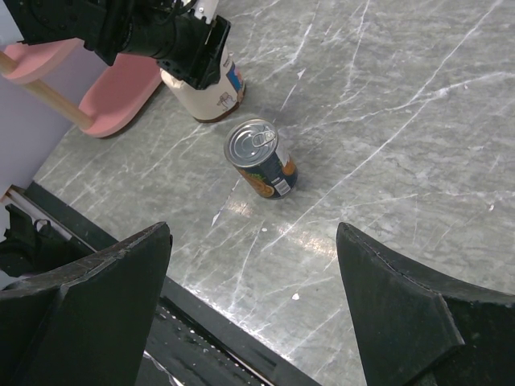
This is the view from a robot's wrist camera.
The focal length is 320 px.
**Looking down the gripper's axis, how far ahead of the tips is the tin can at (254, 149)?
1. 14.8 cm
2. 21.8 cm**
2

